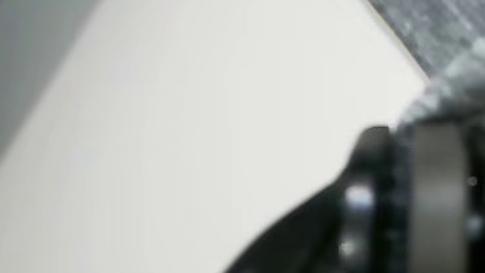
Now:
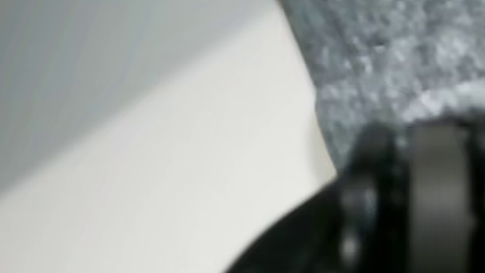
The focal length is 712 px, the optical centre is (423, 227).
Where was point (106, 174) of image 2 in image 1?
[132, 0]
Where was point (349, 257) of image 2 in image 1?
on the gripper
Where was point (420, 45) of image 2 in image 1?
out of view
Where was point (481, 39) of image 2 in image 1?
out of view
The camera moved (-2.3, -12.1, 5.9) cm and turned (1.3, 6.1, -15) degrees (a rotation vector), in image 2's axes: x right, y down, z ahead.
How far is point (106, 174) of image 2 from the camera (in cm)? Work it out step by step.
Same point in image 1: (132, 0)
Lens distortion: small
Corrected for the turn = (132, 0) rotated by (-1.3, -6.1, 15) degrees = (114, -72)
Shift in y = -72 - 174 = -246 px
Pixels from centre = -72 - 227 = -299 px
Depth = (focal length * move down - pixels from centre * move ahead) / shift = (712 * (-12.1) - (-299) * 5.9) / (-246) = (-8615.2 - (-1764.1)) / (-246) = -6851.1 / (-246) = 27.9 cm
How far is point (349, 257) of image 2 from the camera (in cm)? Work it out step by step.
Same point in image 1: it moves with the camera, so can't triangulate
Estimated depth ~ 9.5 cm
